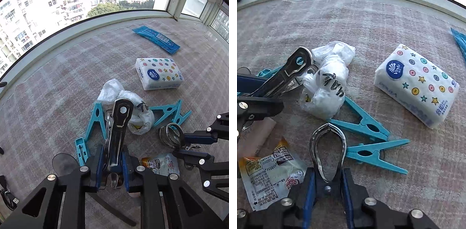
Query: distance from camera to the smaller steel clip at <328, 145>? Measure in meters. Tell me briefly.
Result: The smaller steel clip at <328, 145> has a depth from the camera of 0.136 metres.
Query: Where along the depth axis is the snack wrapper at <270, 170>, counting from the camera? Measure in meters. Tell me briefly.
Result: From the viewpoint of this photo, the snack wrapper at <270, 170> is 0.112 metres away.
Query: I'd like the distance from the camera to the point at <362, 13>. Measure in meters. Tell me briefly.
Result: From the lens, the point at <362, 13> is about 0.209 metres away.
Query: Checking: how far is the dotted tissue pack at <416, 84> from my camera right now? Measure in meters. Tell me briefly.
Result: The distance from the camera to the dotted tissue pack at <416, 84> is 0.126 metres.
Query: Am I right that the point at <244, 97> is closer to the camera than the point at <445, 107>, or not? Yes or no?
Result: yes
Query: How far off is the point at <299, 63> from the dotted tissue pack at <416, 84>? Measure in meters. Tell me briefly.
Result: Going straight from the dotted tissue pack at <416, 84> to the point at <299, 63> covers 0.100 metres.
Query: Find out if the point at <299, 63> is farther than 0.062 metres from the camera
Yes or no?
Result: yes
